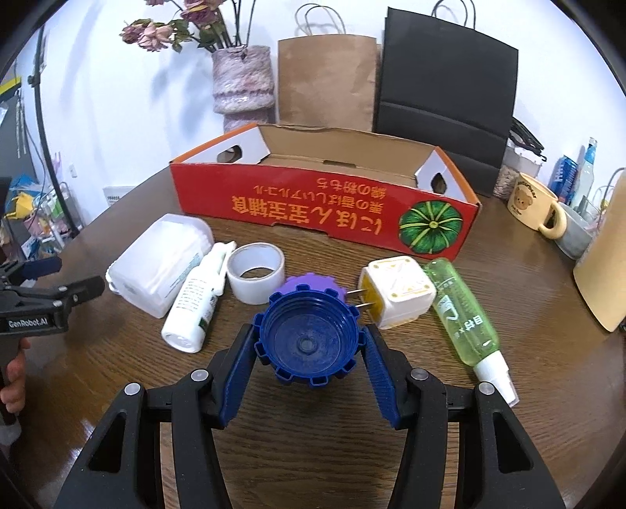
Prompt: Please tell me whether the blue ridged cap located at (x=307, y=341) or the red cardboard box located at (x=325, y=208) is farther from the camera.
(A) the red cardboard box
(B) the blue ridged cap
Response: (A)

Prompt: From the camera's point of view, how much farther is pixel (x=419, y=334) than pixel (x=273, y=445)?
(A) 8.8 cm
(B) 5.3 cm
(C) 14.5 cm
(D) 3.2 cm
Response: (B)

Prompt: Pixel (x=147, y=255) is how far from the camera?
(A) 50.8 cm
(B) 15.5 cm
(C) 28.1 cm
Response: (B)

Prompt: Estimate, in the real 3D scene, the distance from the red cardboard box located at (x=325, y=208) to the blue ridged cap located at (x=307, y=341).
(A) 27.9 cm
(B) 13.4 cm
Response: (B)

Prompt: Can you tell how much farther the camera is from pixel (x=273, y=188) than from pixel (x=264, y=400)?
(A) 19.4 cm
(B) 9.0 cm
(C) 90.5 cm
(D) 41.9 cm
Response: (B)

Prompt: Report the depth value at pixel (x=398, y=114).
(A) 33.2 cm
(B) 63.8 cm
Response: (A)

